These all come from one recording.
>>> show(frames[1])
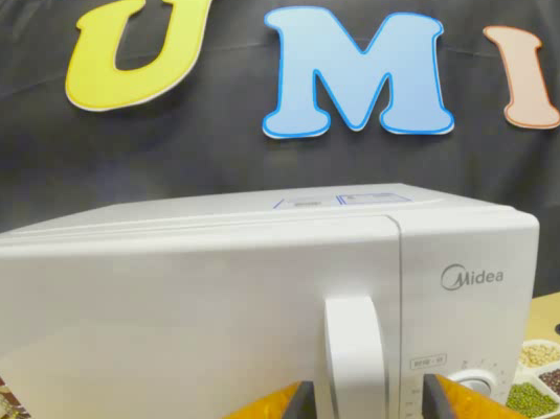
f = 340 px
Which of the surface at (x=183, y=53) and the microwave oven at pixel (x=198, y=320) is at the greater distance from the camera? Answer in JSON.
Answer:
{"value": "surface at (x=183, y=53)"}
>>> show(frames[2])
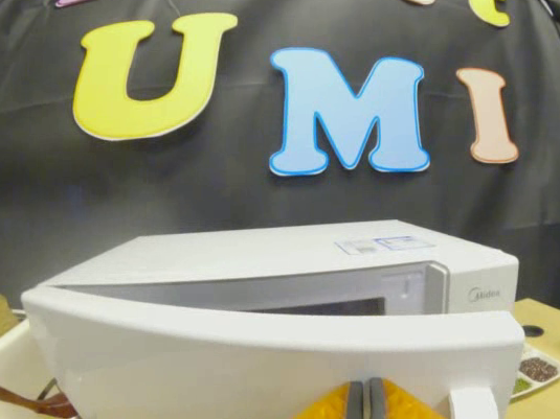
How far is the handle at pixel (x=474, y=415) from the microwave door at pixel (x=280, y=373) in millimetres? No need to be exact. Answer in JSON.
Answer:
{"value_mm": 87}
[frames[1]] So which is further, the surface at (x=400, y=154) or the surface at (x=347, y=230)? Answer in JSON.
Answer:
{"value": "surface at (x=400, y=154)"}
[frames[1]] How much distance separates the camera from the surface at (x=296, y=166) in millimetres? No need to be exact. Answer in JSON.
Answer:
{"value_mm": 564}
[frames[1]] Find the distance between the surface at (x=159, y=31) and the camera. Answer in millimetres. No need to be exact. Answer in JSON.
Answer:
{"value_mm": 565}
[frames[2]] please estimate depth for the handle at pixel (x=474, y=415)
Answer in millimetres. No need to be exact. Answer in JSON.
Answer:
{"value_mm": 95}
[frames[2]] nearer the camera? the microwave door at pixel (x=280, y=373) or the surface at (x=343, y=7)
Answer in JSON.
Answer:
{"value": "microwave door at pixel (x=280, y=373)"}
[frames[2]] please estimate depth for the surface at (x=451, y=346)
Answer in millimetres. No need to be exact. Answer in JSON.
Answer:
{"value_mm": 115}
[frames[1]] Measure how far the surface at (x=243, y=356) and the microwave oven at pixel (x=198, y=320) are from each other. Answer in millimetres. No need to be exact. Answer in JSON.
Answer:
{"value_mm": 31}
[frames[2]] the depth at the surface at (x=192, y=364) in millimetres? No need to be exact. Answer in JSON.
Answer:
{"value_mm": 142}
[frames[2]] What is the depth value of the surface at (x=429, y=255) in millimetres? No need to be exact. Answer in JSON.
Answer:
{"value_mm": 268}
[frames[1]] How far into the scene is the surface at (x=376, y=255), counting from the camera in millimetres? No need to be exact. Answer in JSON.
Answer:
{"value_mm": 141}
